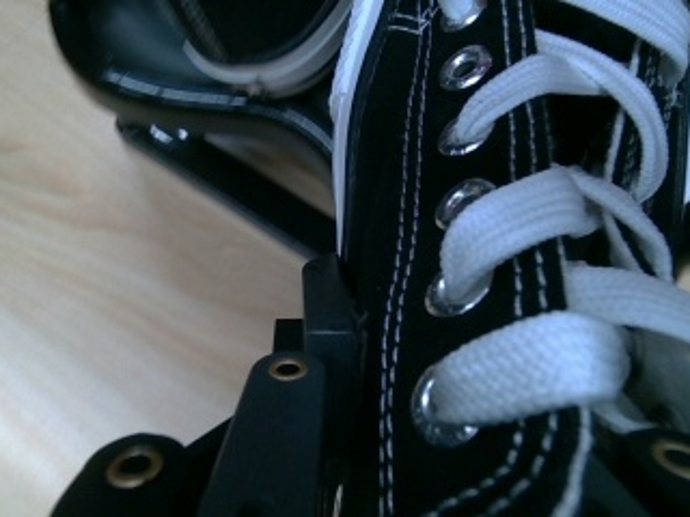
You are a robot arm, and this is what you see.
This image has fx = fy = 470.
distance from camera to the tape measure seen at column 288, row 373? If it isn't there, say 'null'. Answer: null
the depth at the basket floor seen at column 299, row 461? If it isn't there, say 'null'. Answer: null
Give a pixel on a sneaker, and its distance along the optical axis in cm. If it isn't there, say 'null'. Answer: column 505, row 216, 7.0 cm
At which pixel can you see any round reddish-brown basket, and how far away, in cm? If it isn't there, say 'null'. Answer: null
